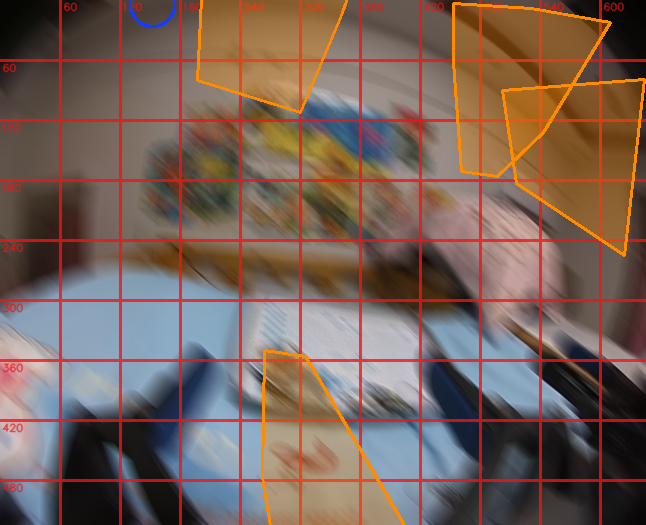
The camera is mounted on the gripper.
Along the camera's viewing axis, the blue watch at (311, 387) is 30.5 centimeters out.
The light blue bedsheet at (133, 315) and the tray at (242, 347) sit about 16.6 centimeters from each other.
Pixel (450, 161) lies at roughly 122.4 centimeters from the camera.
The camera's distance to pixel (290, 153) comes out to 107.8 centimeters.
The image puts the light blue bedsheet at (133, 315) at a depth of 27.2 centimeters.
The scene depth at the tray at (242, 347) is 32.7 centimeters.
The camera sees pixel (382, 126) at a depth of 110.9 centimeters.
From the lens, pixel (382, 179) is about 118.7 centimeters away.
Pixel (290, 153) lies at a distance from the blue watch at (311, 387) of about 108.4 centimeters.
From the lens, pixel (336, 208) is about 118.9 centimeters away.
